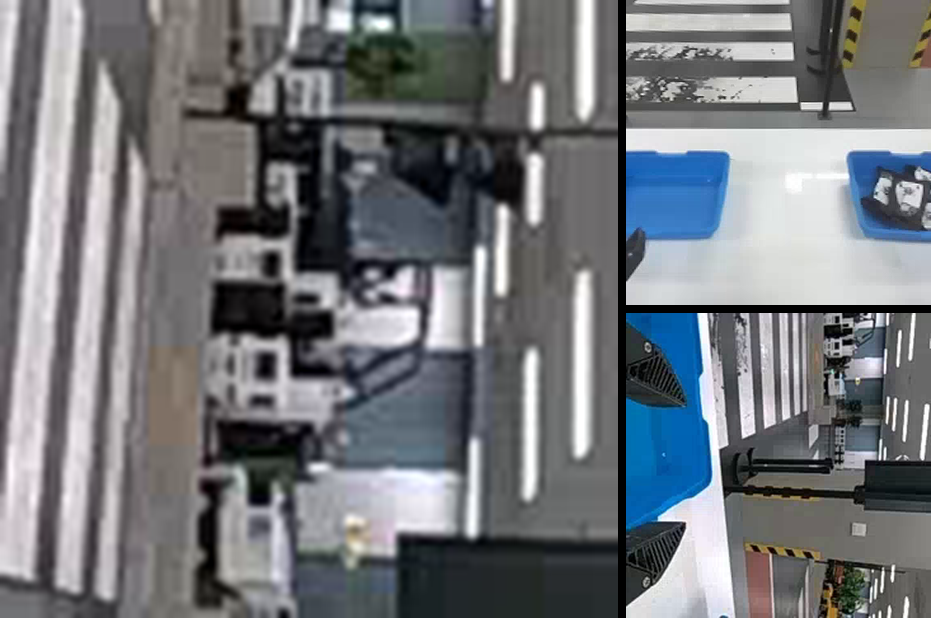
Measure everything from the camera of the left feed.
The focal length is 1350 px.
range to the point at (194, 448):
26 ft
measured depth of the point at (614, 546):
6 ft
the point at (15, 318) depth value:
14 ft
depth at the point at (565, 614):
6 ft
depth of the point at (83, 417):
18 ft
